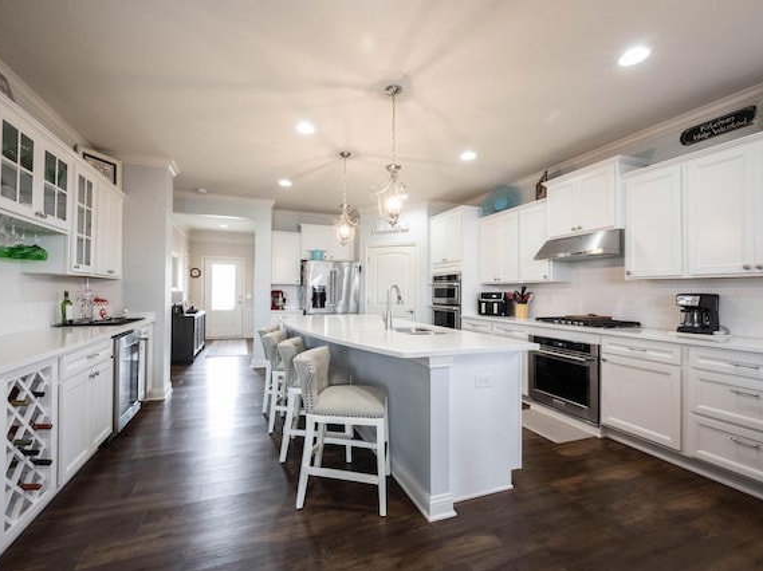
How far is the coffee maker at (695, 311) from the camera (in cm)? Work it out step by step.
Edges: (675, 303), (719, 303)
Actual span ~ 31.8 cm
Span in pixels = 719 - 675 = 44 px
Focal length ~ 330 px
Depth = focal length * actual span / span in pixels = 330 * 31.8 / 44 = 238.5 cm
